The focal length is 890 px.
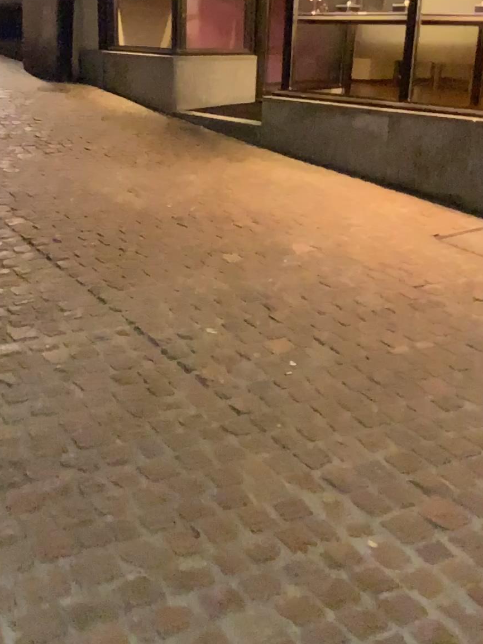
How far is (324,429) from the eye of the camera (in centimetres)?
264

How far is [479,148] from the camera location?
5.05 m

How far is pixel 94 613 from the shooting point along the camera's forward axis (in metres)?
1.81

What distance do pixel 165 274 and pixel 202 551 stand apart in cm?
187

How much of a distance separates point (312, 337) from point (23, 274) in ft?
4.01

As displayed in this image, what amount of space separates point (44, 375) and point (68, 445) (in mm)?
442

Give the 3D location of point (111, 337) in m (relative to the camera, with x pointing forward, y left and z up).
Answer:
(3.11, 0.46, -0.05)

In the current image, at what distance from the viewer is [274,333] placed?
3.27 meters

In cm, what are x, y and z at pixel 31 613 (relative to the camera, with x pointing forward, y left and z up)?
(179, 43, -60)

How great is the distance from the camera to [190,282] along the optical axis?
3.68 metres

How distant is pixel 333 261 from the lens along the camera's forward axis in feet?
13.4

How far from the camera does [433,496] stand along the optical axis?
7.72ft

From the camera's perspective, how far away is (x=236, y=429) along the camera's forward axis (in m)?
2.59

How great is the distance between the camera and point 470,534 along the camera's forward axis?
221 centimetres

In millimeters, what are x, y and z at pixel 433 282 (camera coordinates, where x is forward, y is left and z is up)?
(3910, -831, 169)
